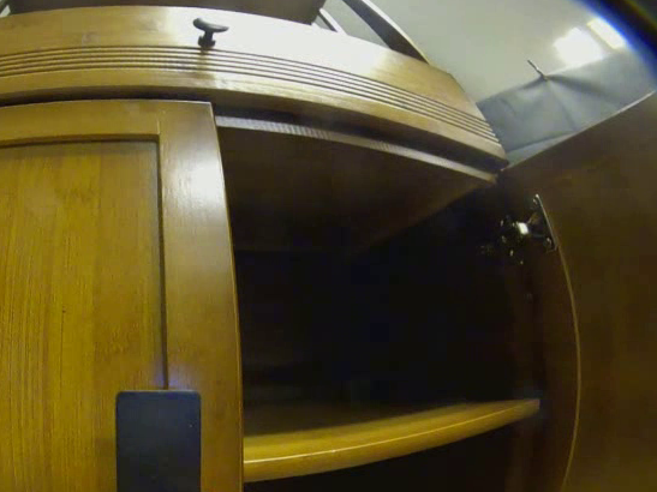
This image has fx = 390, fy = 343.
What's the depth to point (371, 79)? Tell me briefly. Close to 32.0cm.
Are the camera and point (298, 375) less than 23cm apart? (Y/N) N
Could you work out the distance between point (306, 161) and point (371, 79)? Tell me briefly. Around 11.7cm.
Depth estimate for point (344, 201), please. Tell me briefly. I'd estimate 38.4cm.
Give the depth of point (189, 178) relative to the camera. Tell me briefly. 19.5cm.
Who's farther from the camera here, point (65, 69) or point (300, 196)? Tell me briefly. The farther one is point (300, 196).
I want to know how far point (306, 161) is from the camera. Tell me briefly. Around 29.5cm.
